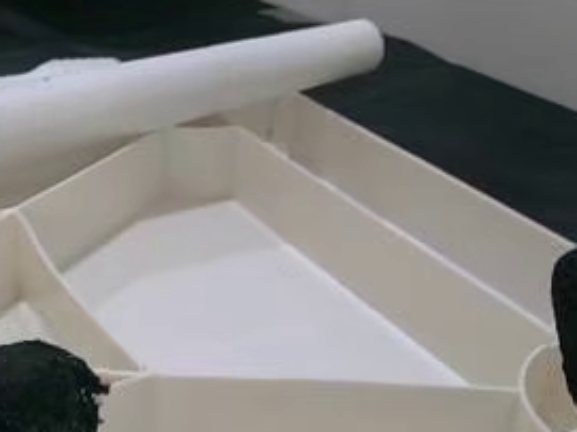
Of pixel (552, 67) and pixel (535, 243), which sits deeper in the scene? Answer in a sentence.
I'd go with pixel (552, 67).
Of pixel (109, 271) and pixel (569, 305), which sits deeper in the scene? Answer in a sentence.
I'd go with pixel (109, 271).
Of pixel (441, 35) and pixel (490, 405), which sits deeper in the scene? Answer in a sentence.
I'd go with pixel (441, 35).
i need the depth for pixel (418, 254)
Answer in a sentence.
The depth is 0.300 meters.
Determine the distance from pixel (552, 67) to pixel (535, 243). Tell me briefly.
Around 0.288 meters, point to point.
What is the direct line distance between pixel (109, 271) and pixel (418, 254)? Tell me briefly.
Best guess: 0.117 meters.
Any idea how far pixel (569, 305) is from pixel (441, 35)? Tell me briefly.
About 0.560 meters apart.
